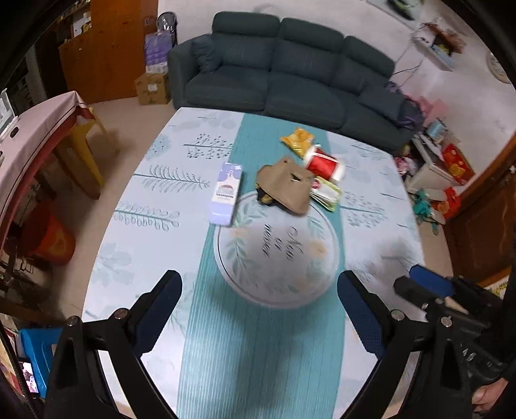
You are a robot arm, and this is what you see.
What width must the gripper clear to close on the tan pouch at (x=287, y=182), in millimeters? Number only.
87
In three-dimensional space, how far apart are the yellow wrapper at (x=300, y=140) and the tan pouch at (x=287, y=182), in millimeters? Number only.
179
